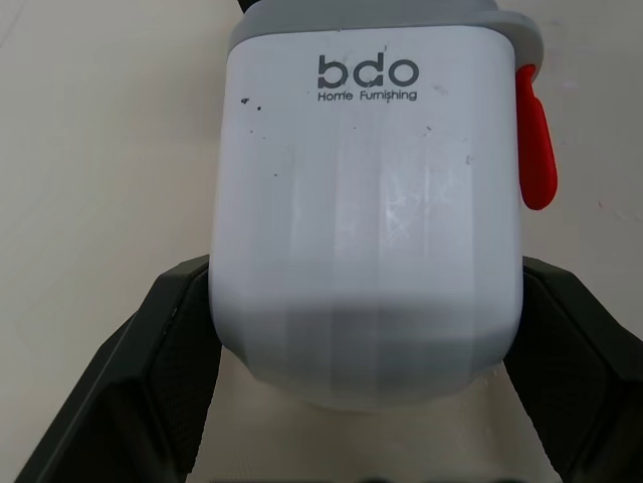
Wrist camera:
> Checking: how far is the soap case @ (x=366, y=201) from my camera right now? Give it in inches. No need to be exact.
3 in
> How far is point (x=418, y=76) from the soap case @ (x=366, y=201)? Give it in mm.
26 mm
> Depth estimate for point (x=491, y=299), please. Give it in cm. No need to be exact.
7 cm
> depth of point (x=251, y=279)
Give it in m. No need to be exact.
0.07 m
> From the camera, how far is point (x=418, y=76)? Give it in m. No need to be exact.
0.07 m
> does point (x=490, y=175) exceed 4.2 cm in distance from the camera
yes
